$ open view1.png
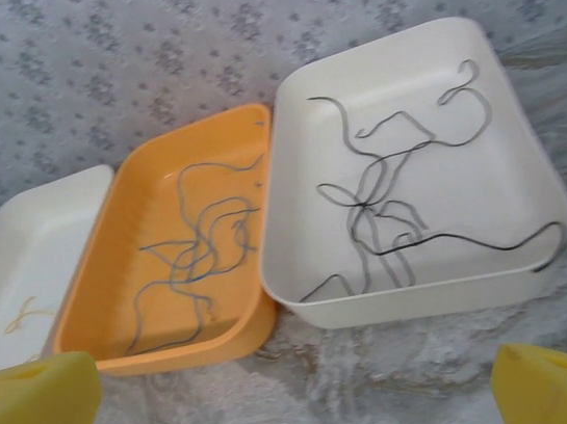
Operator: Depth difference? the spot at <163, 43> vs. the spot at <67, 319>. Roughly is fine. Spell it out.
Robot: Eight centimetres.
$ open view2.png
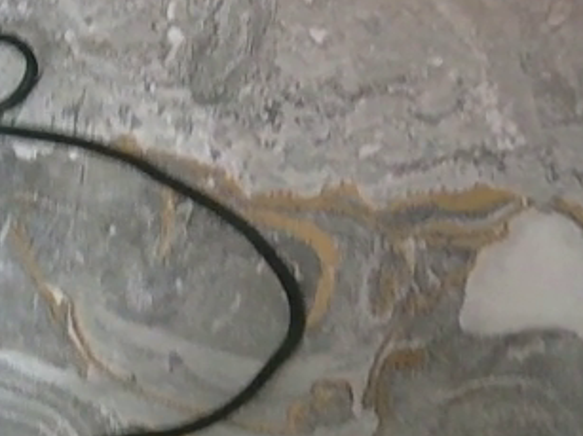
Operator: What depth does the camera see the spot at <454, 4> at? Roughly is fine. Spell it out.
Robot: Eleven centimetres.
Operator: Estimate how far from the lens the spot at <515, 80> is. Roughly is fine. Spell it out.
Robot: Ten centimetres.
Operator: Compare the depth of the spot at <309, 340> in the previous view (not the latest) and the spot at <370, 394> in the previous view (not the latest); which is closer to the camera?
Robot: The spot at <370, 394> in the previous view (not the latest).
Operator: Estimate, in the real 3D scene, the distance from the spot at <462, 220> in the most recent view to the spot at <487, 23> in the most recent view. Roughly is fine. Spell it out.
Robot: Three centimetres.
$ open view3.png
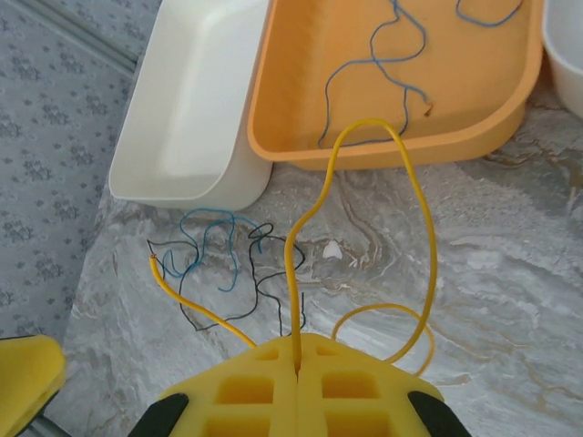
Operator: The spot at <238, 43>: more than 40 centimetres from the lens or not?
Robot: Yes.
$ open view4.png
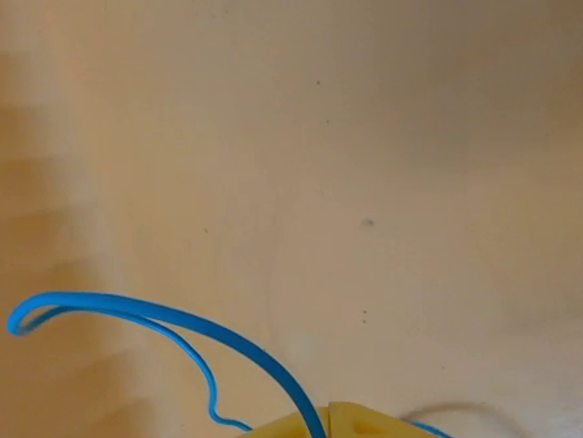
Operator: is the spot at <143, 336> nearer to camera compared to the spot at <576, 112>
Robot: No.
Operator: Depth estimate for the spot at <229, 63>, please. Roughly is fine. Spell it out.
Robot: Sixteen centimetres.
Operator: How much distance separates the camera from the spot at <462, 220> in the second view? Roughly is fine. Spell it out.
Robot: Ten centimetres.
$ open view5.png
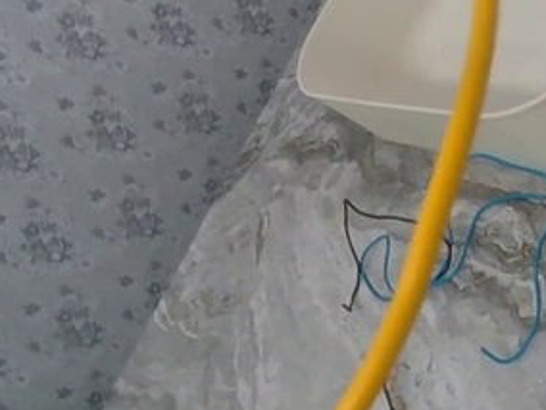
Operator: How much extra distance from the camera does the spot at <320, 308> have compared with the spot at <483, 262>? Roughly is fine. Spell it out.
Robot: Ten centimetres.
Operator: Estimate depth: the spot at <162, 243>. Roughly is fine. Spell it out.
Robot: Seventy-four centimetres.
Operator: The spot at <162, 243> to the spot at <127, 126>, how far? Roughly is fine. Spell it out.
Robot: Twelve centimetres.
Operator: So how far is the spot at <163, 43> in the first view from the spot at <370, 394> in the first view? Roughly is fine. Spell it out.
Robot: Forty-eight centimetres.
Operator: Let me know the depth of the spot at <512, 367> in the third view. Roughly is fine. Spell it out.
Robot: Twenty-four centimetres.
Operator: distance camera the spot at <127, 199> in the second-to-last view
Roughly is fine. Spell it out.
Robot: Twenty centimetres.
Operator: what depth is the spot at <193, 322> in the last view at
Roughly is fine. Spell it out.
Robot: Sixty-one centimetres.
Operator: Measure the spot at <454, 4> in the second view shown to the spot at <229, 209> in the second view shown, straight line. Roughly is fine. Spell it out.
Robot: Four centimetres.
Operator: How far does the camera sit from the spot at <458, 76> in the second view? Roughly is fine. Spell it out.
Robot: Eleven centimetres.
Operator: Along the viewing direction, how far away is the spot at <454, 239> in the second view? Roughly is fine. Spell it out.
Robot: Ten centimetres.
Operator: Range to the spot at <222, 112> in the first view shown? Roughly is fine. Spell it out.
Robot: Fifty-eight centimetres.
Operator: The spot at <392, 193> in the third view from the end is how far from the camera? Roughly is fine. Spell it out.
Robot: Thirty-three centimetres.
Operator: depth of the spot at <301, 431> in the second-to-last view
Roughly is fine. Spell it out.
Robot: Eight centimetres.
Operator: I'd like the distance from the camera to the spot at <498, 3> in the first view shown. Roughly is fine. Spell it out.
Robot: Fifty-one centimetres.
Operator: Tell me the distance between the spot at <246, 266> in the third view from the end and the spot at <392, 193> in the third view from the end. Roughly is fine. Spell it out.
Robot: Eighteen centimetres.
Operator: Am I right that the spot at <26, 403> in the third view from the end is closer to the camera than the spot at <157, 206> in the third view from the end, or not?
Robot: Yes.
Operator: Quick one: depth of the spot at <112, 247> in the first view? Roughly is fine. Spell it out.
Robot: Fifty-four centimetres.
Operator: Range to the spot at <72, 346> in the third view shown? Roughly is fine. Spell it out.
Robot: Fifty-nine centimetres.
